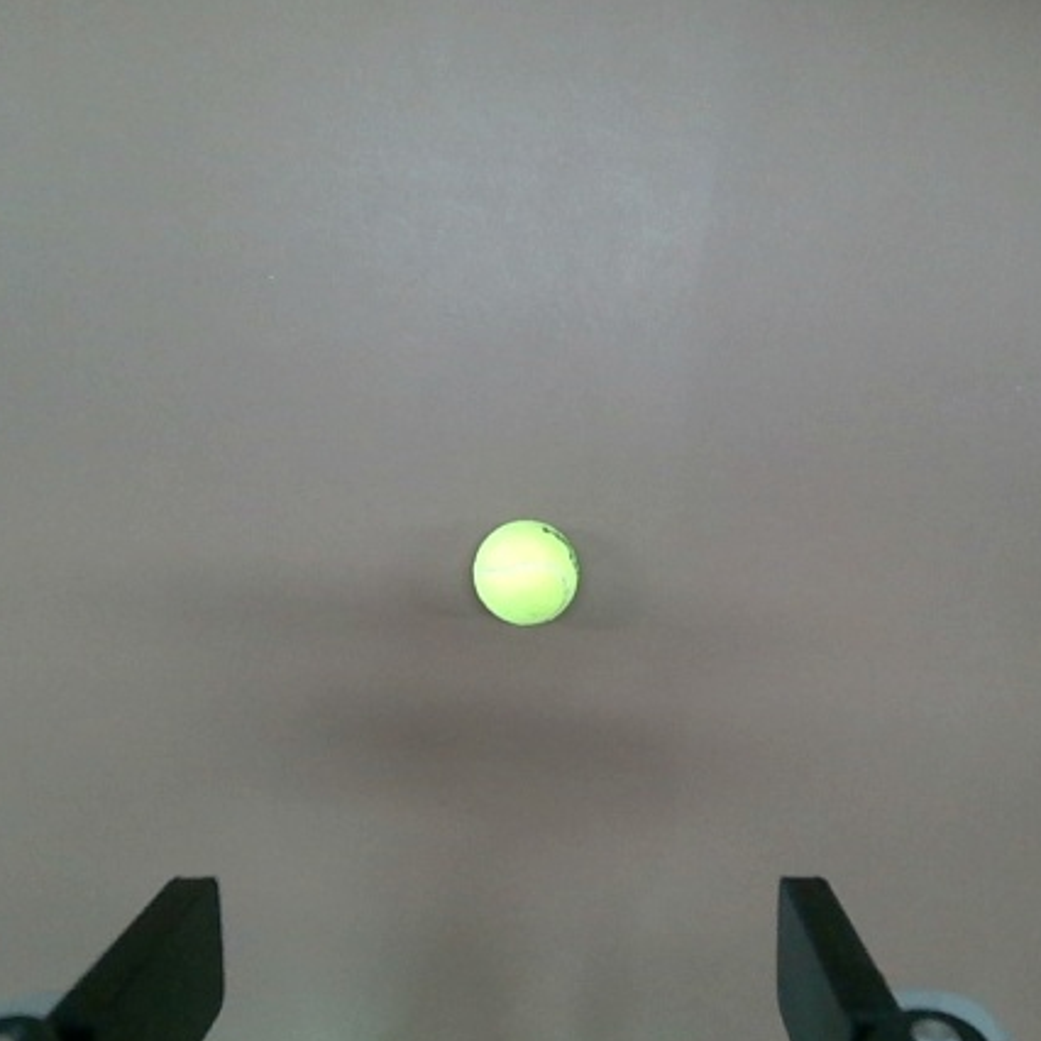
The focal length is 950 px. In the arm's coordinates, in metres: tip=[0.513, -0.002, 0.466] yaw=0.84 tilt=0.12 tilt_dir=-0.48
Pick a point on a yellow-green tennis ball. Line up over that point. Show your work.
Yellow-green tennis ball: pixel (524, 565)
Where the gripper would land: (525, 486)
Gap right in the image: about -0.002 m
Gap up in the image: about -0.042 m
Image right, in the arm's axes = (cos(yaw), sin(yaw)) = (cos(0.84), sin(0.84)) = (0.667, 0.745)
Image up, in the arm's axes = (-sin(yaw), cos(yaw)) = (-0.745, 0.667)
Move = gap right * image right + gap up * image up = -0.002 * (0.667, 0.745) + (-0.042) * (-0.745, 0.667) = (0.030, -0.030) m
Target = tip + move = (0.513, -0.002) + (0.030, -0.030) = (0.543, -0.032) m
Distance to move = sqrt(0.030^2 + (-0.030)^2) = 0.042 m
Already lined up (within 0.02 m)? 0.042 >= 0.02, so no
